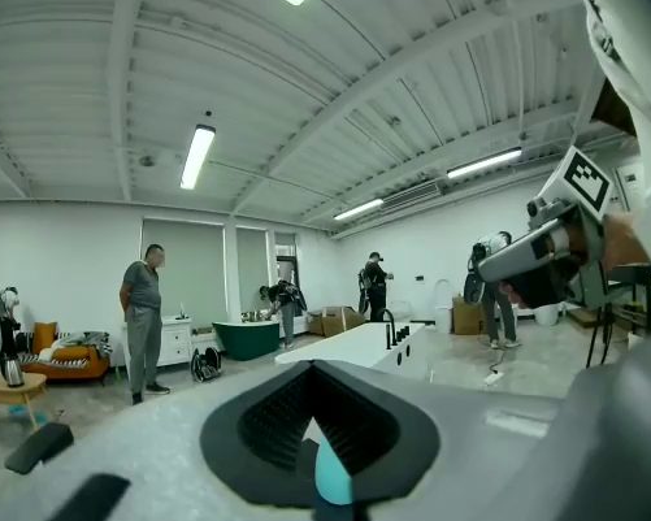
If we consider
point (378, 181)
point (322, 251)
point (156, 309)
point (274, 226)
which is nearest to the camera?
point (156, 309)

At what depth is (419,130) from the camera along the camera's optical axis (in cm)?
222.3

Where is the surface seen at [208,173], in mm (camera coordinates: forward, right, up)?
(2498, -1722, 1330)

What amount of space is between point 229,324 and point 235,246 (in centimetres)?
163.2

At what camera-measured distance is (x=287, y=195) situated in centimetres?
363.6

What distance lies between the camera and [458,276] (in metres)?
3.72

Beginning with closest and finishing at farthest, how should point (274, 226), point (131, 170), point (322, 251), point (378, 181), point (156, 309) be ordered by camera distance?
1. point (156, 309)
2. point (131, 170)
3. point (378, 181)
4. point (274, 226)
5. point (322, 251)

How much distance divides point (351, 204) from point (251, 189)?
2166mm

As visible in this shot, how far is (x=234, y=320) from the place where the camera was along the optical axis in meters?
3.44

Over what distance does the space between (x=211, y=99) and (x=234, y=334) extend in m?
3.04

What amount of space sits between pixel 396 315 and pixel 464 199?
2.92 metres

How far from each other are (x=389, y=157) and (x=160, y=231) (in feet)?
13.42

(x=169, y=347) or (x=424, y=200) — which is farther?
(x=424, y=200)

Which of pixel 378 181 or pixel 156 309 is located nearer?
pixel 156 309

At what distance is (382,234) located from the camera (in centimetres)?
493.9

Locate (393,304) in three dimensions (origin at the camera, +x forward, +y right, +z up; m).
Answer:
(4.592, 1.643, -1.057)

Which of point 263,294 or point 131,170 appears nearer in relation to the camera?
point 131,170

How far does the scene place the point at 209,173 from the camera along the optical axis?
2504 mm

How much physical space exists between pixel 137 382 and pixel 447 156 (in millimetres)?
4692

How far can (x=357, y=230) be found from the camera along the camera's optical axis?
5124 mm

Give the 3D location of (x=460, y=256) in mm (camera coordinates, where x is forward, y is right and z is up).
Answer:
(3699, 2803, 94)

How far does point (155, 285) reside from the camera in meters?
1.59

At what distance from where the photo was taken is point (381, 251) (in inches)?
195.31
